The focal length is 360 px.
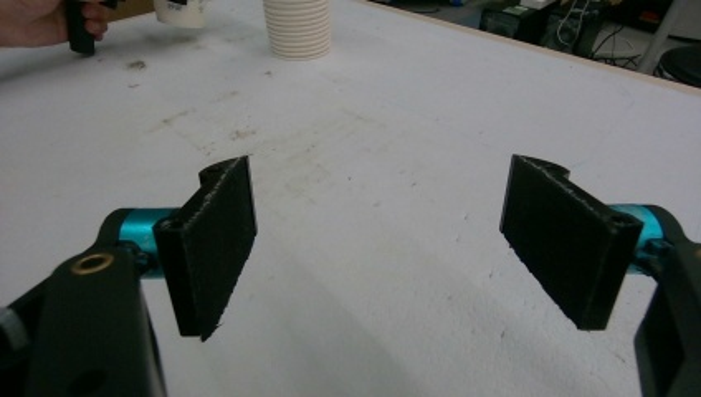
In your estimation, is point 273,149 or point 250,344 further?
point 273,149

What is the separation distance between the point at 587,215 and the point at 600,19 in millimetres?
1907

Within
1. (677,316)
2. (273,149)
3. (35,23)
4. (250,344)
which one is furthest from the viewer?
(35,23)

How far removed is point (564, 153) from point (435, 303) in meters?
0.171

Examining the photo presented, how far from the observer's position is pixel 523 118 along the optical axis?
0.304 metres

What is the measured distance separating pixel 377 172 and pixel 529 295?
122mm

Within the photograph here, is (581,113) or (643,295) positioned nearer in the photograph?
(643,295)

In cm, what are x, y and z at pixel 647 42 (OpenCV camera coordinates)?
(150.3, -78.8, 180.5)

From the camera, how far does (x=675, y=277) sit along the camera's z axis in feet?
0.223

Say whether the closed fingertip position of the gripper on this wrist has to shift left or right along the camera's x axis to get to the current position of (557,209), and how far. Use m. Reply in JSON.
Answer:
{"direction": "right", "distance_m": 0.043}

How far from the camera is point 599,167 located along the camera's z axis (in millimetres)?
255

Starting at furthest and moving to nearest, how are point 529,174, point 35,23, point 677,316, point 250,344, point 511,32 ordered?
point 511,32 → point 35,23 → point 250,344 → point 529,174 → point 677,316

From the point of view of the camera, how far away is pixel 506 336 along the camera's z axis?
0.167 metres

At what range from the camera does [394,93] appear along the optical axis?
0.341 m

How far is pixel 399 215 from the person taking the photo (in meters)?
0.224

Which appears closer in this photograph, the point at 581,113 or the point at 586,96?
the point at 581,113

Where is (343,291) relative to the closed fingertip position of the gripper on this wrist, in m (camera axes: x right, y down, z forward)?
(-0.012, 0.042, 0.073)

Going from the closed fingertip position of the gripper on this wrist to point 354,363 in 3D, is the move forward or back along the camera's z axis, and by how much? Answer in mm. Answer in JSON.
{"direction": "forward", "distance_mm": 47}

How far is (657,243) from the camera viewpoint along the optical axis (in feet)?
0.259

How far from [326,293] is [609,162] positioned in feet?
0.742

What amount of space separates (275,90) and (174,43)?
19.6 cm

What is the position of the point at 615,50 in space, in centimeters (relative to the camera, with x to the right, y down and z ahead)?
(127.3, -70.6, 170.7)

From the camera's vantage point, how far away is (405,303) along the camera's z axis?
180mm

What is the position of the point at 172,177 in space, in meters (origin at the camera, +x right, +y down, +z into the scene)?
(-0.127, -0.014, 0.256)

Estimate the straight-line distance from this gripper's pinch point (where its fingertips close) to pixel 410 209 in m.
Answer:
0.120

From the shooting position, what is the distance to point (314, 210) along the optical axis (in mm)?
229

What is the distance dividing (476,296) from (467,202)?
6.9 cm
